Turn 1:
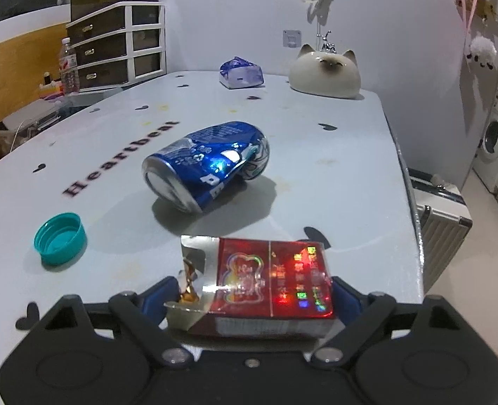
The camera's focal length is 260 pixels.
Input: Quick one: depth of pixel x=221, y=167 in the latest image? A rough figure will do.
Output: Roughly 19 centimeters from the viewpoint.
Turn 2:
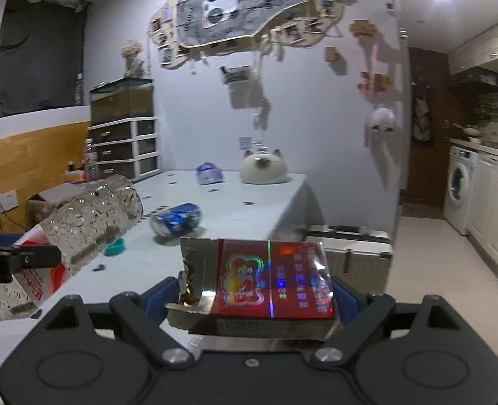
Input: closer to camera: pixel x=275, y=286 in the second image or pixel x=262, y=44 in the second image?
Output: Pixel x=275, y=286 in the second image is closer.
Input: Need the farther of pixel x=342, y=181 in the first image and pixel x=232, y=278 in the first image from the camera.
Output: Pixel x=342, y=181 in the first image is more distant.
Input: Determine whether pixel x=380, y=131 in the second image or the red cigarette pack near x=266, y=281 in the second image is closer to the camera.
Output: The red cigarette pack near x=266, y=281 in the second image is nearer.
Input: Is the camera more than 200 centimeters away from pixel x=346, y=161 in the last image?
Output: no
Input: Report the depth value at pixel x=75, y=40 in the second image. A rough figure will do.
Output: Pixel x=75, y=40 in the second image sits about 120 centimeters away.
